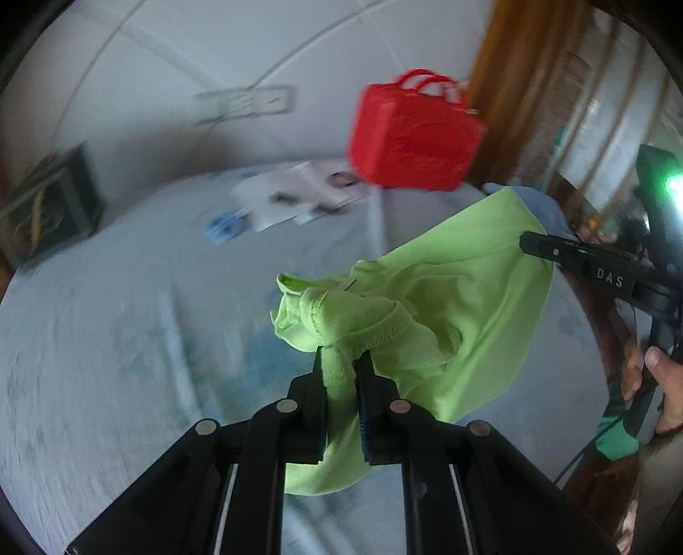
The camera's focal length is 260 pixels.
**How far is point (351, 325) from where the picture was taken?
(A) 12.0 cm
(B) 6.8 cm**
(A) 12.0 cm

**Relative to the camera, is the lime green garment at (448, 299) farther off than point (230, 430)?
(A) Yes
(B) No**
(A) Yes

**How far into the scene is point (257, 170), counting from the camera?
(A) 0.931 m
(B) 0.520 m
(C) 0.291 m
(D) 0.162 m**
(B) 0.520 m

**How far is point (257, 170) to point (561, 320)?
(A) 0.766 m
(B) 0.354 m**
(A) 0.766 m

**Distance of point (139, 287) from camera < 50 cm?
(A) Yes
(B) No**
(A) Yes

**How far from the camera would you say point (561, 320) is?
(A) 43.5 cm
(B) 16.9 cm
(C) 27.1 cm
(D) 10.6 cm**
(A) 43.5 cm

